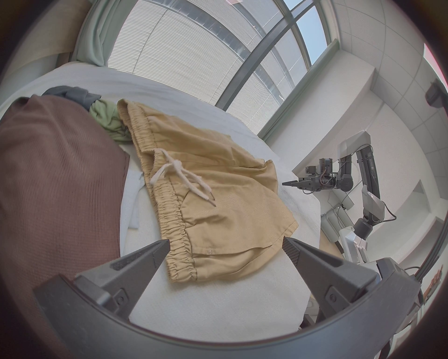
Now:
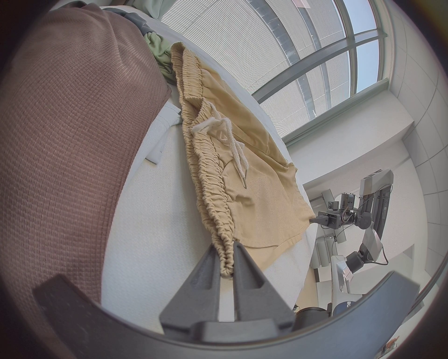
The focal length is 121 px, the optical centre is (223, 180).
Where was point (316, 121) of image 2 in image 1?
[286, 104]
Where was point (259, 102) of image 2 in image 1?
[224, 109]
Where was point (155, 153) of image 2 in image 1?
[133, 220]
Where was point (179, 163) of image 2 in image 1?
[153, 221]
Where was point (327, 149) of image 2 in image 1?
[305, 127]
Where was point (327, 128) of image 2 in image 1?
[298, 107]
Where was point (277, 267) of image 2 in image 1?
[272, 269]
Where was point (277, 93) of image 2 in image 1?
[240, 93]
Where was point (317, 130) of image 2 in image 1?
[289, 112]
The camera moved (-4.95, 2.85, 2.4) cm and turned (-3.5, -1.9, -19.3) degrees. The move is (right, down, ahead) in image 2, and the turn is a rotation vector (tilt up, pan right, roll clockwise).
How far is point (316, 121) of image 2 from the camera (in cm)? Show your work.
In image 1: (286, 104)
Lens distortion: too large to triangulate
Depth ≈ 153.5 cm
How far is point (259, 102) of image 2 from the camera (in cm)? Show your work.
In image 1: (224, 109)
Lens distortion: too large to triangulate
Depth ≈ 126.0 cm
